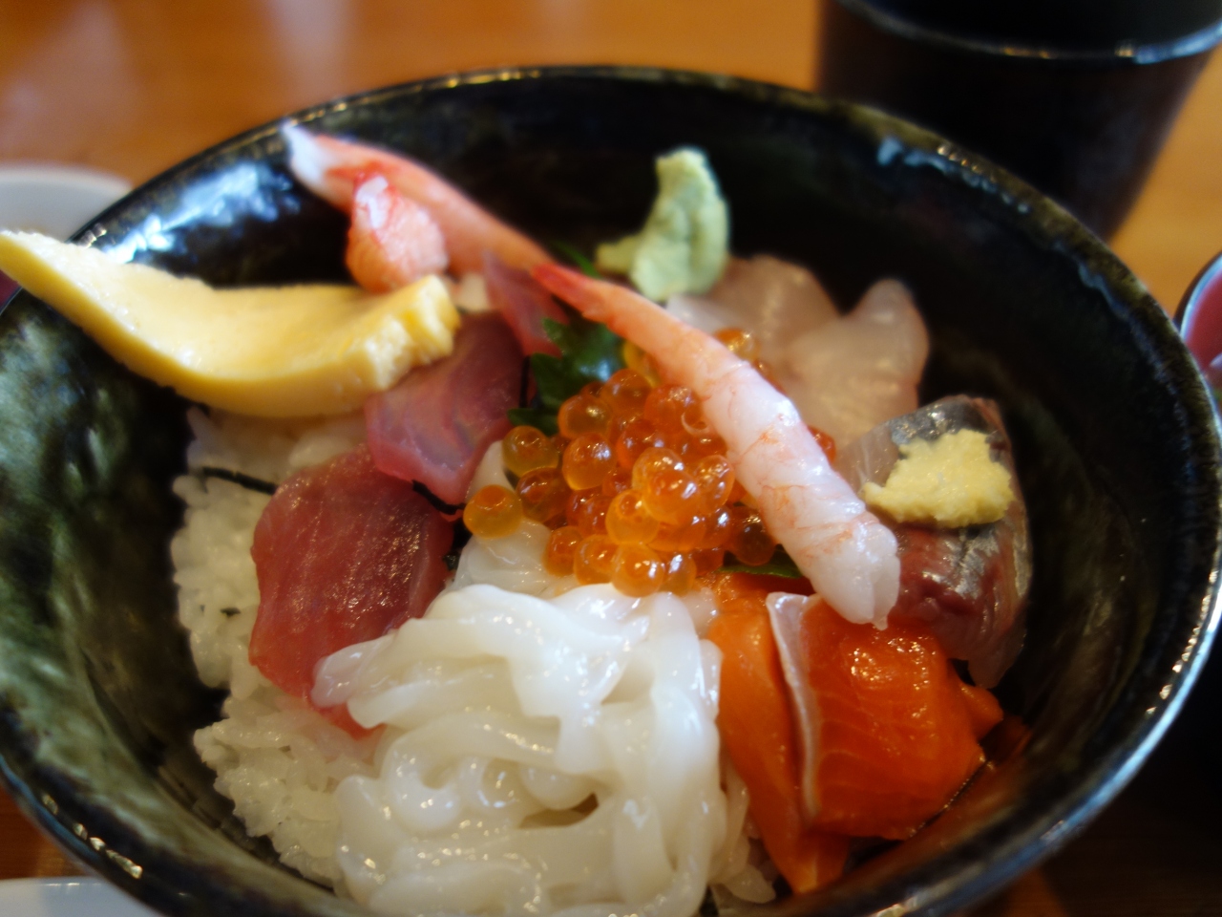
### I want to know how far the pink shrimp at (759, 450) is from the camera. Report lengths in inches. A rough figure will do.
6 in

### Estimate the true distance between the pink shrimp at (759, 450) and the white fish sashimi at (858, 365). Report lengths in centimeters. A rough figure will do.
4 cm

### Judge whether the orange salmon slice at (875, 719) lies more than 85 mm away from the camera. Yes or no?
yes

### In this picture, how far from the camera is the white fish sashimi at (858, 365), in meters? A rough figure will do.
0.18 m

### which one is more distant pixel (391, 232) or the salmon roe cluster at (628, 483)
pixel (391, 232)

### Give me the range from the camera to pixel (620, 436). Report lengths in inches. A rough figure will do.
6 in

